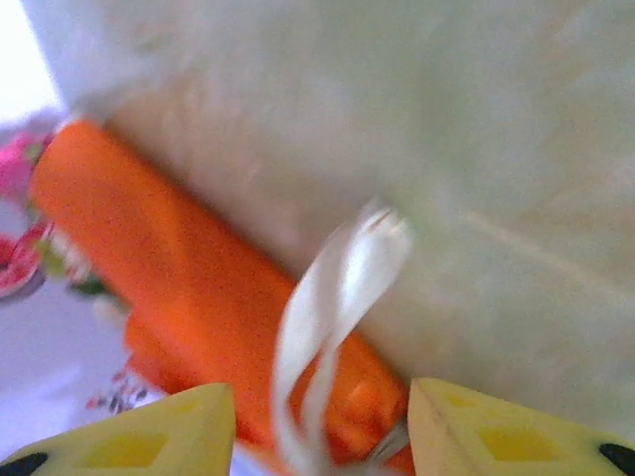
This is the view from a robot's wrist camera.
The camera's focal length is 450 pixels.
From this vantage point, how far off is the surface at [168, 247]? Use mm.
231mm
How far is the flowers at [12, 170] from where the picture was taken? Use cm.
26.9cm
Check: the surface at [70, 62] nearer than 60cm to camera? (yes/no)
yes
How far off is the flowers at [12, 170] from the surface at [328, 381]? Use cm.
23.3cm
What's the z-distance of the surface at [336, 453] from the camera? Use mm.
180mm
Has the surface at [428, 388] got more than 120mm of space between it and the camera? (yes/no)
no
